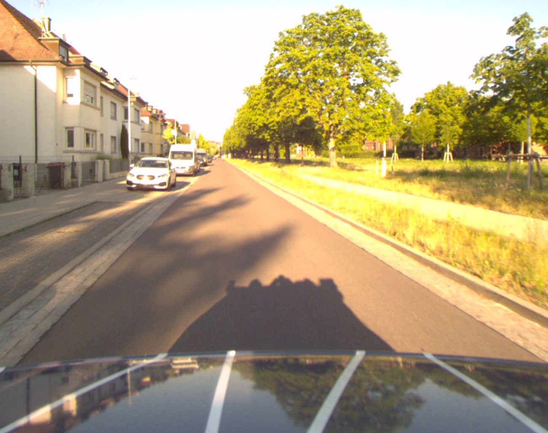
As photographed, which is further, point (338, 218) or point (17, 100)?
point (17, 100)

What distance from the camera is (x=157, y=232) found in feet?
27.1

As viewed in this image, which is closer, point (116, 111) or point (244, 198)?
point (244, 198)

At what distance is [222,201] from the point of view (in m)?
14.2

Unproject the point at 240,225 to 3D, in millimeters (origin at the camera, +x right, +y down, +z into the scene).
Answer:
(-861, 198, 9265)

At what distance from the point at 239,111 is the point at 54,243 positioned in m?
62.9

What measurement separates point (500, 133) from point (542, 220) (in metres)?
58.3

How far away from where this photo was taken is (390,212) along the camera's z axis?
1024cm

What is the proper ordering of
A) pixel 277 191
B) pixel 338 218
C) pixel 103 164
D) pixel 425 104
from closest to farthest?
pixel 338 218 < pixel 277 191 < pixel 103 164 < pixel 425 104

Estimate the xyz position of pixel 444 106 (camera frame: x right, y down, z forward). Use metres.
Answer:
(23.67, -15.73, 55.28)

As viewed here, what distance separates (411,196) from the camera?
1412 cm

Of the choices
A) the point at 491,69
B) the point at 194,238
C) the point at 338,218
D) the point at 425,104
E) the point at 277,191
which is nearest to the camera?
the point at 194,238

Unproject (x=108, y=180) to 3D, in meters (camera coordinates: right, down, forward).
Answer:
(-9.73, -2.09, 21.38)

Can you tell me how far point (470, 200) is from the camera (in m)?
11.6

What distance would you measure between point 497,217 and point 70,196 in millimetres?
13710

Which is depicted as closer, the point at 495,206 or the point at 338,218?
the point at 338,218

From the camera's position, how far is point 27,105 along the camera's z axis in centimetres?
2004

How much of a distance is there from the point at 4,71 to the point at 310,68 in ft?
62.5

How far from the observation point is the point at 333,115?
103 feet

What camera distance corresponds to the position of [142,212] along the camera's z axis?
10878 millimetres

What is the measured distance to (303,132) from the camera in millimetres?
38094

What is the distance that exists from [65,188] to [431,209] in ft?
45.7

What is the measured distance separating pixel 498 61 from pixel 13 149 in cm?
2342
